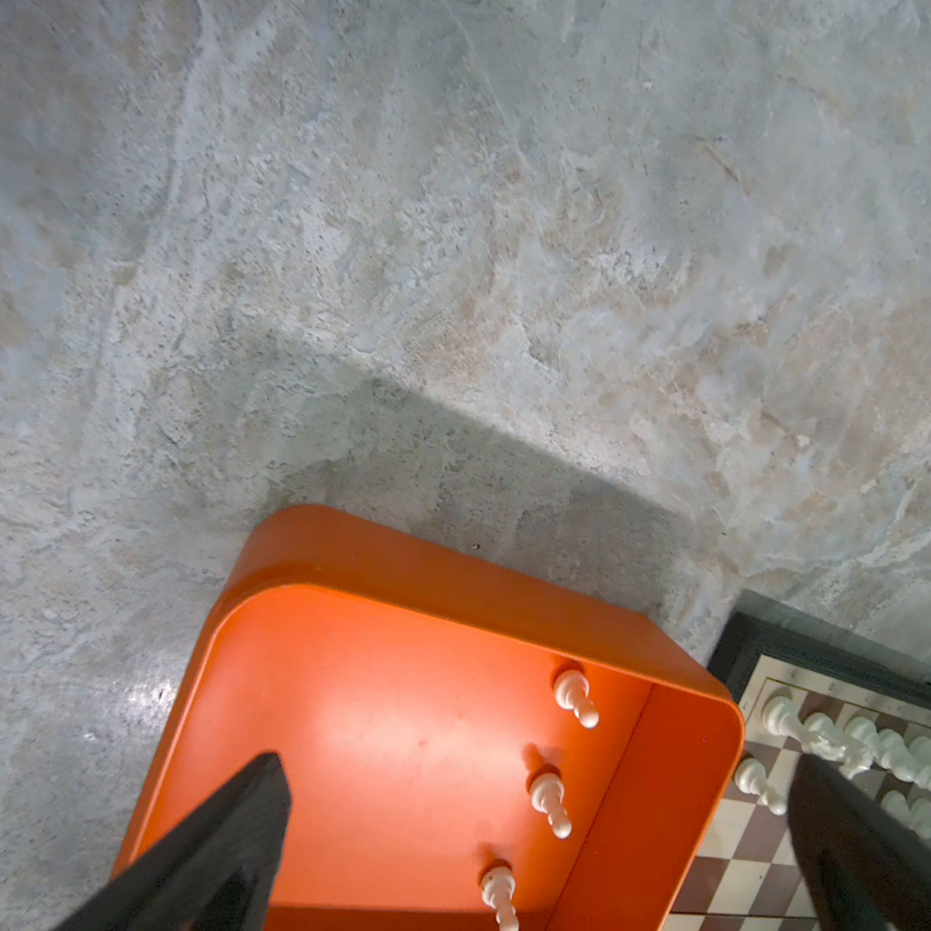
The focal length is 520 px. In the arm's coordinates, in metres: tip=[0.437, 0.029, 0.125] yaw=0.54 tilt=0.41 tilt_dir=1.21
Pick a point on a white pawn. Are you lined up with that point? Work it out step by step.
White pawn: at (752, 780)
Going straight down, the gripper lands at: (444, 578)
Gap right in the image ≈ 0.144 m
Gap up in the image ≈ -0.118 m
Image right, in the arm's axes = (cos(yaw), sin(yaw)) = (cos(0.54), sin(0.54)) = (0.858, 0.514)
Image up, in the arm's axes = (-sin(yaw), cos(yaw)) = (-0.514, 0.858)
Move = gap right × image right + gap up × image up = 0.144 × (0.858, 0.514) + (-0.118) × (-0.514, 0.858) = (0.184, -0.027) m
Goal = tip + move = (0.437, 0.029) + (0.184, -0.027) = (0.621, 0.002) m
Distance to move = √(0.184² + (-0.027)²) = 0.186 m
Lined up (within 0.02 m)? 0.186 ≥ 0.02, so no
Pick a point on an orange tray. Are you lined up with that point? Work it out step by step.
Orange tray: at (379, 657)
Going straight down, the gripper lands at: (444, 578)
Gap right in the image ≈ -0.023 m
Gap up in the image ≈ -0.034 m
Image right, in the arm's axes = (cos(yaw), sin(yaw)) = (cos(0.54), sin(0.54)) = (0.858, 0.514)
Image up, in the arm's axes = (-sin(yaw), cos(yaw)) = (-0.514, 0.858)
Move = gap right × image right + gap up × image up = -0.023 × (0.858, 0.514) + (-0.034) × (-0.514, 0.858) = (-0.002, -0.041) m
Goal = tip + move = (0.437, 0.029) + (-0.002, -0.041) = (0.435, -0.012) m
Distance to move = √((-0.002)² + (-0.041)²) = 0.041 m
Lined up (within 0.02 m)? 0.041 ≥ 0.02, so no
